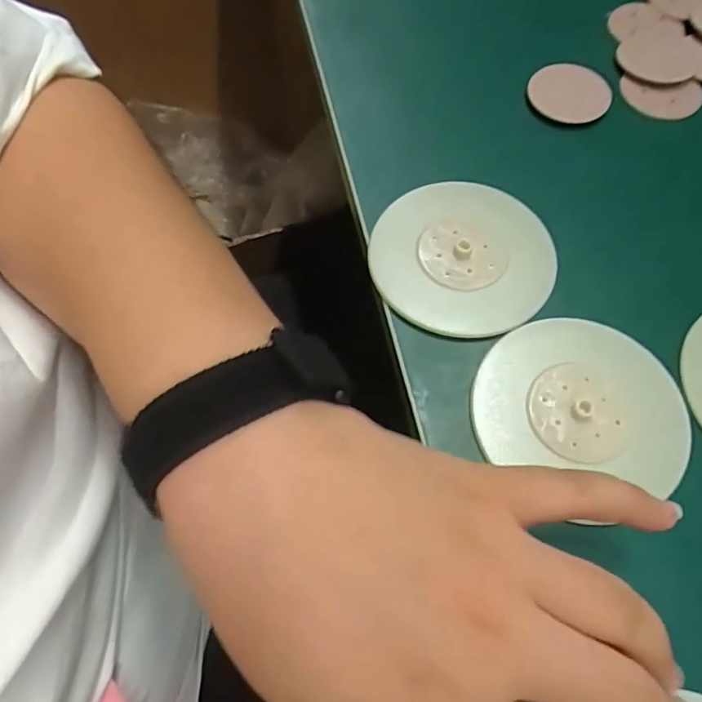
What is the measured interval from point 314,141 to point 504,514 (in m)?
0.728

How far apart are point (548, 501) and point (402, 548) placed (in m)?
0.052

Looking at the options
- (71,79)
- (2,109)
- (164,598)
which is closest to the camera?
(2,109)

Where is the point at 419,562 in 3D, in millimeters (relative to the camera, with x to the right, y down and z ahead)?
(18, 56, 145)

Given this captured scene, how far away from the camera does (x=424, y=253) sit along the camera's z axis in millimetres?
254

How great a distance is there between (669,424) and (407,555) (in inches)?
5.31

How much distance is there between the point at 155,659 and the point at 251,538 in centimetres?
17.9

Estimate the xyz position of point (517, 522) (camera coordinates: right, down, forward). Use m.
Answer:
(0.051, 0.052, 0.164)

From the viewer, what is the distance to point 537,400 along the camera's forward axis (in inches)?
8.81

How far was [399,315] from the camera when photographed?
246 millimetres

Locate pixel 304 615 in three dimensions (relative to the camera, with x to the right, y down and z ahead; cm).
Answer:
(-1.2, 6.8, 13.9)

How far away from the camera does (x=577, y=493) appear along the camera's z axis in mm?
166

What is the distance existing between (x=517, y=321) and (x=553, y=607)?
12.4cm

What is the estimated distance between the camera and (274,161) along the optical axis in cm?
87.4

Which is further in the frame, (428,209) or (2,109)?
(428,209)

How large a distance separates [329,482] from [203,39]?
2.604ft

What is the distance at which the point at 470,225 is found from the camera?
10.11 inches

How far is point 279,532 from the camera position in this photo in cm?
14.2

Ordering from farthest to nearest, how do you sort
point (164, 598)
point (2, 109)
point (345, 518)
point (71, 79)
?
point (164, 598) > point (71, 79) > point (2, 109) > point (345, 518)

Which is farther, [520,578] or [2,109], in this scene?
[2,109]

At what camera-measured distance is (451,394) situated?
0.229 metres

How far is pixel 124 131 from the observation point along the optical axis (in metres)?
0.235
